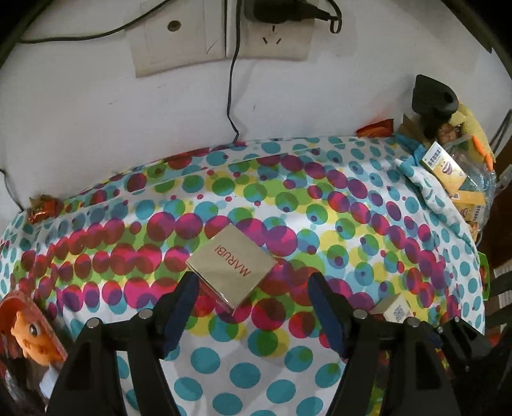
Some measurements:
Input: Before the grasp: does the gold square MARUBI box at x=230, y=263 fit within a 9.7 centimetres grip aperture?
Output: yes
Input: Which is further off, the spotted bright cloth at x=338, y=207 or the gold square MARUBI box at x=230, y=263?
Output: the spotted bright cloth
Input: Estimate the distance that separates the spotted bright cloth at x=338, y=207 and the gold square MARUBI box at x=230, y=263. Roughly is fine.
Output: 14 centimetres
